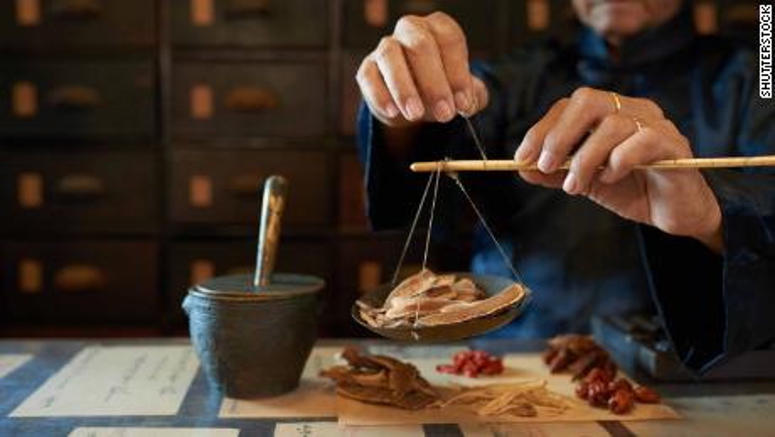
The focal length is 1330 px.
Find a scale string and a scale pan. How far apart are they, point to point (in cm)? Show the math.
Scale string: pixel (427, 248), depth ≈ 114.4 cm
Scale pan: pixel (447, 328), depth ≈ 101.1 cm
Difference across the image ≈ 5.8 cm
Depth difference = 114.4 - 101.1 = 13.3 cm
Distance = √(difference across the image² + depth difference²) = √(5.8² + 13.3²) = 14.5 cm
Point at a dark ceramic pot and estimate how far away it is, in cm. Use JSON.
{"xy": [253, 331], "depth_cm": 110.7}
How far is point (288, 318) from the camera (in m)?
1.115
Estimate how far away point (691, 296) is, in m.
1.194
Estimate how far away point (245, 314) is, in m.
1.103
